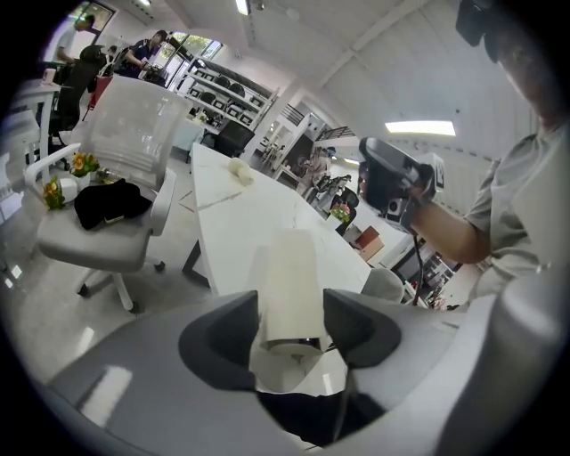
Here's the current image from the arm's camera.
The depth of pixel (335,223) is 644 mm.
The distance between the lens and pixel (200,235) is 159 mm.
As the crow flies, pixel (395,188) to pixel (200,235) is 312 mm.
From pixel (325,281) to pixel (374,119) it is 3720 mm.
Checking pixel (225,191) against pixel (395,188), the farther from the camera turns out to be pixel (225,191).
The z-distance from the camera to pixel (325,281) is 263 mm.
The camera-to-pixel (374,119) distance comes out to 2227 mm.
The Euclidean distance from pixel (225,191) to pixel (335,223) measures 525 mm.
